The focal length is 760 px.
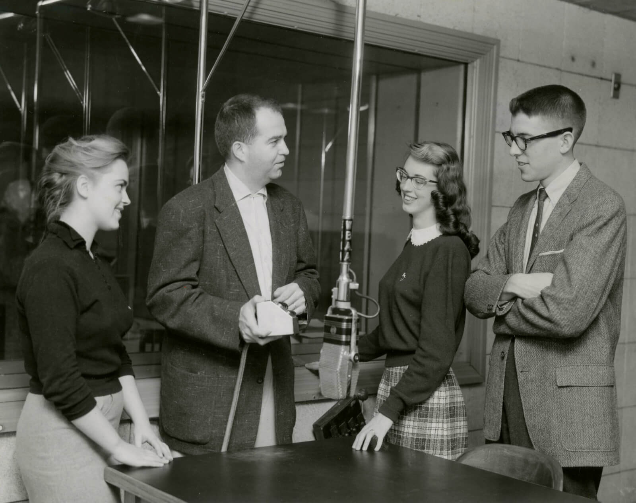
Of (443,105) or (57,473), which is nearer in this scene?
(57,473)

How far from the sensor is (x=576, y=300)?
2135mm

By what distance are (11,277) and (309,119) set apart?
1.73m

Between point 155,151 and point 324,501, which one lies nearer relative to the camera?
point 324,501

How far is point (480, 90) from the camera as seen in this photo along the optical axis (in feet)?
11.4

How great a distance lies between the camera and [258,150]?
2.25m

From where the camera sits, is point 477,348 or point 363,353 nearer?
point 363,353

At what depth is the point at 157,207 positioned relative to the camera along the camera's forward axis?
3.88m

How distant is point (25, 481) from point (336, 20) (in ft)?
6.79

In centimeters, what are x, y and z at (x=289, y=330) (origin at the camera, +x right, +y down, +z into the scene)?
(-8, 21, 204)

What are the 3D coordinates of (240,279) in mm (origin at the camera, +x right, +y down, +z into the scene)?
(-231, 84, 2242)

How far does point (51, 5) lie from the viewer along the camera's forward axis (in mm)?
3127

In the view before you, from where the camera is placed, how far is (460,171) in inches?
93.7

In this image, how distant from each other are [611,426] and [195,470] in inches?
49.8

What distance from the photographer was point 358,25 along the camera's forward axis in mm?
2111

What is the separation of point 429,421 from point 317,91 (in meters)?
2.21

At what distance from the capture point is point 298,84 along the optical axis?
3.93 metres

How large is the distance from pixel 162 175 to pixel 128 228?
32 cm

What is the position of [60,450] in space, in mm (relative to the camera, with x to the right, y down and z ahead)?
(-636, 491, 1866)

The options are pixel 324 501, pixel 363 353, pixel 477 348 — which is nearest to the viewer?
pixel 324 501

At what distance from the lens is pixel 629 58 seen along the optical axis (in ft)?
13.2

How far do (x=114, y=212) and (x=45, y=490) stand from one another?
72 cm

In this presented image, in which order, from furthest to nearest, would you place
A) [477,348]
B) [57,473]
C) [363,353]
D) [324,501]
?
1. [477,348]
2. [363,353]
3. [57,473]
4. [324,501]
